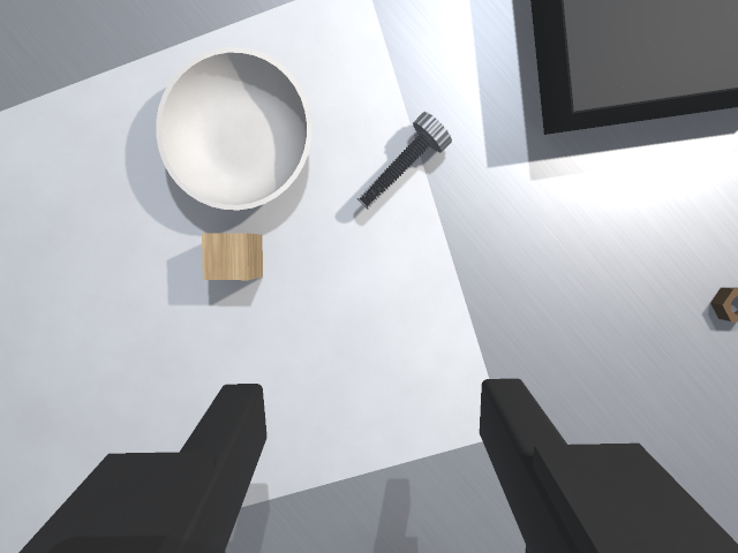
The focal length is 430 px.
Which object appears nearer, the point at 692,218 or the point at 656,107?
the point at 656,107

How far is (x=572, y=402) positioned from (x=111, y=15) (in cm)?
37.9

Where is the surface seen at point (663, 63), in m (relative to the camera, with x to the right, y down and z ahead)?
(0.145, -0.105, 0.213)

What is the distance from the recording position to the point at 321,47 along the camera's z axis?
265mm

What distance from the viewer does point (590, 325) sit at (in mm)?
266

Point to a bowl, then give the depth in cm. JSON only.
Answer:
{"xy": [233, 128], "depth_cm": 26.8}

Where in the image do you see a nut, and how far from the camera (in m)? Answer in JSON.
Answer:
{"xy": [724, 303], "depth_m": 0.250}

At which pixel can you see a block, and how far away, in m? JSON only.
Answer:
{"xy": [232, 256], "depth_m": 0.250}

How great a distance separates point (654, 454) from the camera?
26.9 cm

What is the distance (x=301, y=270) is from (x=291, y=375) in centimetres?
6.9

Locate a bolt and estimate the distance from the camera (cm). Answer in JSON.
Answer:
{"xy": [426, 138], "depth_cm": 24.9}

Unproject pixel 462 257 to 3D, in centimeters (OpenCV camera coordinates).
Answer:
(5.8, -1.2, 26.8)

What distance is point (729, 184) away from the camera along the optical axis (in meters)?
0.26

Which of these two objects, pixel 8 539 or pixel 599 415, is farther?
pixel 8 539

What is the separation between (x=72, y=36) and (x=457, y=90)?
0.25 meters

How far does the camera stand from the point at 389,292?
0.894 feet

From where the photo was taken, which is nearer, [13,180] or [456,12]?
[456,12]

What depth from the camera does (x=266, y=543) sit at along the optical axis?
290mm

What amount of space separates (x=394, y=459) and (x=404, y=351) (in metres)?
0.07

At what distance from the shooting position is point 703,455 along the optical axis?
26.7 centimetres

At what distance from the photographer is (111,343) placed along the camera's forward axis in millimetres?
288
